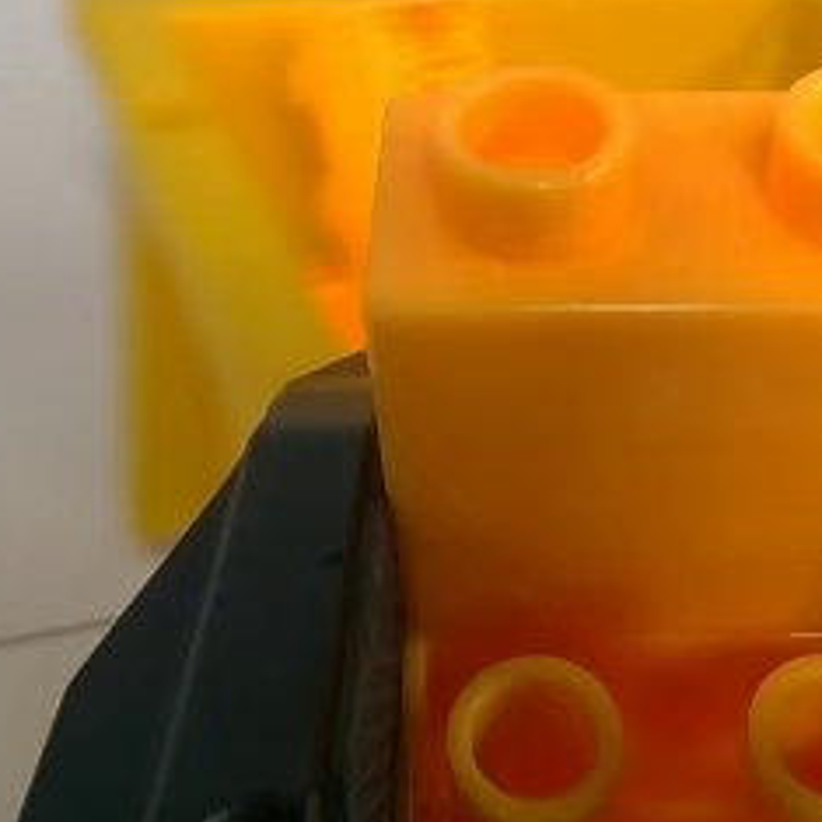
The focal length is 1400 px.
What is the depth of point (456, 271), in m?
0.071
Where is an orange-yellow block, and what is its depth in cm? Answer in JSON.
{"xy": [708, 337], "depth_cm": 7.0}
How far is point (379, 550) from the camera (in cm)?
7.6
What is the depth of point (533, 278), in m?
0.071
